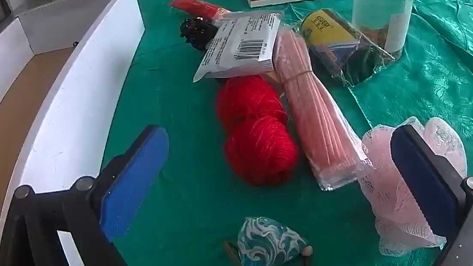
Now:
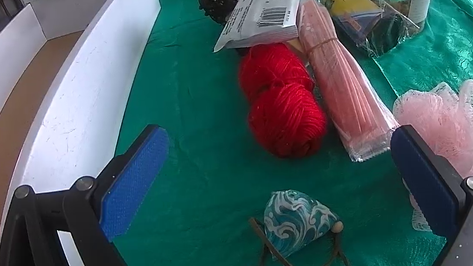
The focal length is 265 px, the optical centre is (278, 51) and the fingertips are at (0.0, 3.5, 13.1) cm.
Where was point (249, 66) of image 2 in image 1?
[226, 98]
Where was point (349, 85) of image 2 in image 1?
[321, 118]
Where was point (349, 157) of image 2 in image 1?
[319, 186]
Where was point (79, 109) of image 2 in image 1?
[66, 132]
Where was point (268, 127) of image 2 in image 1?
[243, 158]
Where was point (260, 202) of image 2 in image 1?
[235, 227]
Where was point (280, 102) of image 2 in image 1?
[254, 134]
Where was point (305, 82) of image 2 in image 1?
[278, 115]
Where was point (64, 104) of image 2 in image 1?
[51, 129]
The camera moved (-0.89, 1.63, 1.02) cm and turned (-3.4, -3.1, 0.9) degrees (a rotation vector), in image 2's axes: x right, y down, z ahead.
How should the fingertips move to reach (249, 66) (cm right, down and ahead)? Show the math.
In image 1: (226, 98)
Lens distortion: too large to triangulate
Estimated depth ≈ 22.9 cm
Right of the camera = (x - centre x) · depth / focal length = (249 - 278) · 22.9 / 265 = -2.5 cm
Down from the camera = (y - centre y) · depth / focal length = (66 - 51) · 22.9 / 265 = 1.3 cm
From the fingertips = (right, down, depth) - fingertips = (-2.5, 1.3, 22.9) - (0.0, 3.5, 13.1) = (-2.5, -2.2, 9.8) cm
Would closing now pinch that exact spot? no
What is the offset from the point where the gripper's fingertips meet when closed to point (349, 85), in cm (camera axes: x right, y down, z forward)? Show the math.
In image 1: (321, 118)
Lens distortion: too large to triangulate
Estimated depth ≈ 21.3 cm
Right of the camera ≈ 5.9 cm
Down from the camera ≈ 2.8 cm
From the fingertips = (right, down, depth) - fingertips = (5.9, 2.8, 21.3) - (0.0, 3.5, 13.1) = (5.9, -0.7, 8.2) cm
Would closing now pinch that exact spot? no
